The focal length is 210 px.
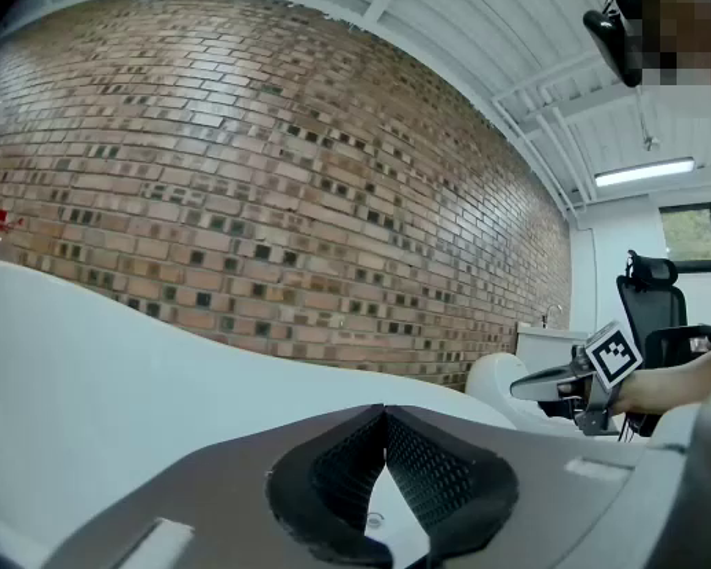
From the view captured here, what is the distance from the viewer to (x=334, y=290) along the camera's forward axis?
730mm

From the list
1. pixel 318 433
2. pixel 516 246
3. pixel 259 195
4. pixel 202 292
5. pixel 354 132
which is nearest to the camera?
pixel 318 433

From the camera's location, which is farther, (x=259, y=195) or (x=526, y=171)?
(x=526, y=171)

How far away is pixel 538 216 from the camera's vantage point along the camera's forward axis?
153.5cm

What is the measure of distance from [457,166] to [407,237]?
0.619 m

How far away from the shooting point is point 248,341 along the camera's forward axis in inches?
24.10

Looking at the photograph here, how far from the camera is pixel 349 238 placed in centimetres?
75.9

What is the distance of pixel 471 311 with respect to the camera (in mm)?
1023

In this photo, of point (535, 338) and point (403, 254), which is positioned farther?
point (535, 338)

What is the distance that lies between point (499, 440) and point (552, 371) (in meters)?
0.305

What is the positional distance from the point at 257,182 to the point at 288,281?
350mm

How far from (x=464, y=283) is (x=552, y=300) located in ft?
5.213

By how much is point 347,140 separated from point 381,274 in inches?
22.38

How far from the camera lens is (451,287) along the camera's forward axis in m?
0.963

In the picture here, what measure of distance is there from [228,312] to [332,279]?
35.1 centimetres

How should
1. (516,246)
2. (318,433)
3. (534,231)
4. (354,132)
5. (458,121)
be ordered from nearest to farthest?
(318,433)
(354,132)
(458,121)
(516,246)
(534,231)

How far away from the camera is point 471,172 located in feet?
3.564

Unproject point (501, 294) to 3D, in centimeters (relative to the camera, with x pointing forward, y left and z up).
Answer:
(116.1, -94.3, -6.0)

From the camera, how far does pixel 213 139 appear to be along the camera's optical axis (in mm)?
574

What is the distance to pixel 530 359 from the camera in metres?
1.139

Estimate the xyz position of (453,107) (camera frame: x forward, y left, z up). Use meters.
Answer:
(1.073, -0.622, 1.204)

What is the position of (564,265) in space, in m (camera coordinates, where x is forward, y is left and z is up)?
(1.881, -2.607, 0.273)

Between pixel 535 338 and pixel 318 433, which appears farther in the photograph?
pixel 535 338
